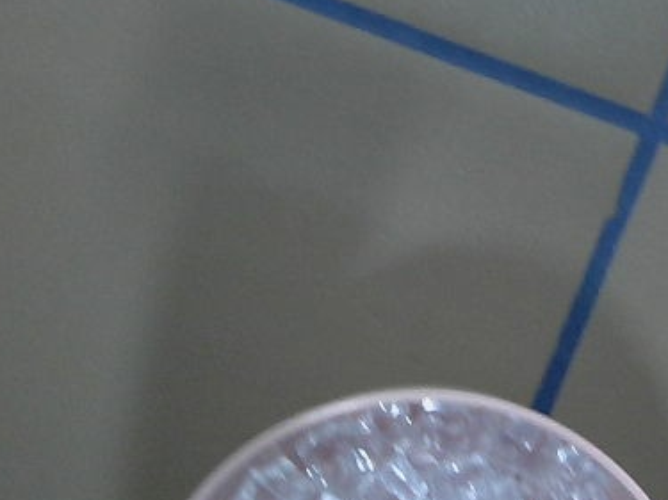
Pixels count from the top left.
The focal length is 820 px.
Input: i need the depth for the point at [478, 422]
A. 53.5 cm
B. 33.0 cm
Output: B.
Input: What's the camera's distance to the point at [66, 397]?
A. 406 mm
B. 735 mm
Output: A.
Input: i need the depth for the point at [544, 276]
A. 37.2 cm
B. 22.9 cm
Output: A.
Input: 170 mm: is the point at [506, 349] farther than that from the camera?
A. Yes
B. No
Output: A.
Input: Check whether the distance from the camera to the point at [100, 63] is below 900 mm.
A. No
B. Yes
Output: B.
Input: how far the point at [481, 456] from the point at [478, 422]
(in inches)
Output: 0.5 in
